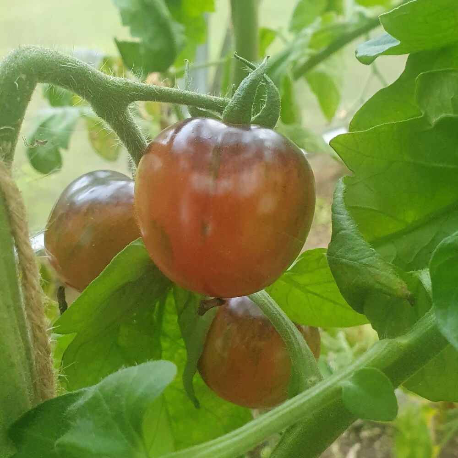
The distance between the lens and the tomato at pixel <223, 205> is 196 mm.
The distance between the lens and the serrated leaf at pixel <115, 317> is 243 mm.
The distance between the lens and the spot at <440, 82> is 221 mm.
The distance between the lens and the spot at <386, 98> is 247 mm.
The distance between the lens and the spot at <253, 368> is 248 mm.
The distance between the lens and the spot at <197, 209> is 197 mm.
